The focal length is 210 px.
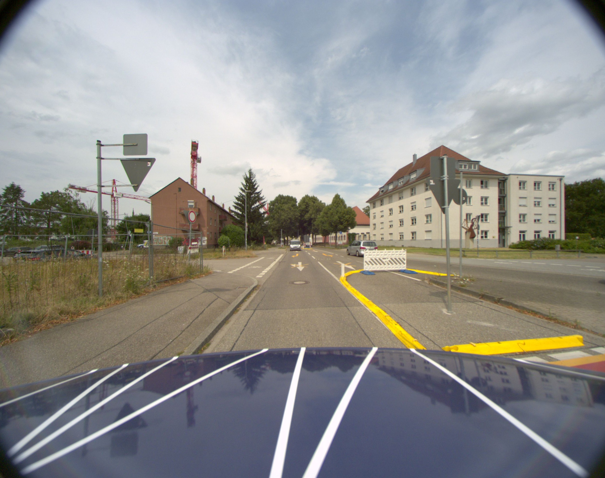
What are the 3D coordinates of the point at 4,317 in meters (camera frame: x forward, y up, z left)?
(3.56, -1.27, 5.02)

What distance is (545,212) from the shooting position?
35615 millimetres

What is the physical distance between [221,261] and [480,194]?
129 feet

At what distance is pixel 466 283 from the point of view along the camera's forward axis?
23.0ft

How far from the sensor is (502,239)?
35.4 meters

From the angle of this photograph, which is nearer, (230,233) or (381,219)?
(230,233)

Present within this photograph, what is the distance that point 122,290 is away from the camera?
540cm

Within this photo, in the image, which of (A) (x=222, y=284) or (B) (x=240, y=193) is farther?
(B) (x=240, y=193)

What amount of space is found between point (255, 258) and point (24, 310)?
17.1 m

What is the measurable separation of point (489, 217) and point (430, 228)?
9.26 meters

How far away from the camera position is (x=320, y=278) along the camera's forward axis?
9707 millimetres

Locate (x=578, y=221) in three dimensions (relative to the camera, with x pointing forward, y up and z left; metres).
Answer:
(54.58, 5.13, -70.61)

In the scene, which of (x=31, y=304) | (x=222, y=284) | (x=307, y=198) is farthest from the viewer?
(x=307, y=198)

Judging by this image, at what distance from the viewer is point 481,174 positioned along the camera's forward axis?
32.9 metres

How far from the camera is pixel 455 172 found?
4.36 meters

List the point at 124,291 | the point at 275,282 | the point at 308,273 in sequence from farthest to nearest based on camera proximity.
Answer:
the point at 308,273 → the point at 275,282 → the point at 124,291

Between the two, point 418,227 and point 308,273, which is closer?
point 308,273

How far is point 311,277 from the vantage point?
9.78 m

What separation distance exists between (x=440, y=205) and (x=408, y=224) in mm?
40022

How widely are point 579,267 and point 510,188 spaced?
98.6 ft

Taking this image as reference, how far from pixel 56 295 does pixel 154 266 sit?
2.51 m

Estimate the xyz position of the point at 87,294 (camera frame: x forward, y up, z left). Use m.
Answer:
(4.68, -1.16, 4.76)

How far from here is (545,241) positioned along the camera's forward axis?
27.5 m
